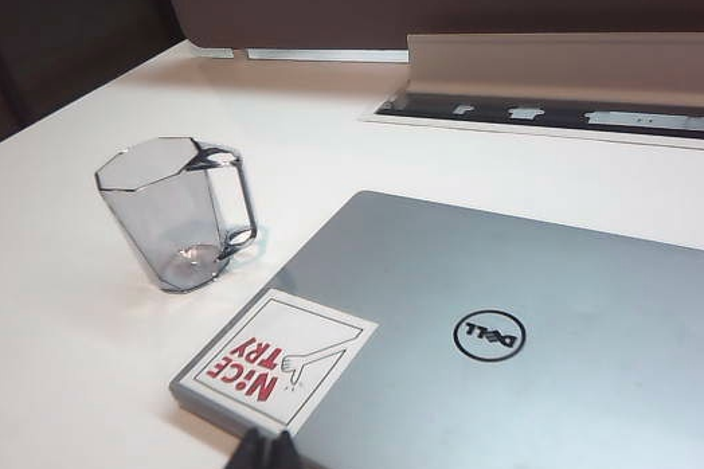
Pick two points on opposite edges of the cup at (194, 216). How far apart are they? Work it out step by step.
True span ≈ 11.7 cm
Endpoints: (149, 139), (224, 266)
Apparent span = sqrt((224 - 149)^2 + (266 - 139)^2) = 147 px
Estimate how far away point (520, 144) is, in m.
0.558
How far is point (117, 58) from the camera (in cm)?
304.8
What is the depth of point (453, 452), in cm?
29.8
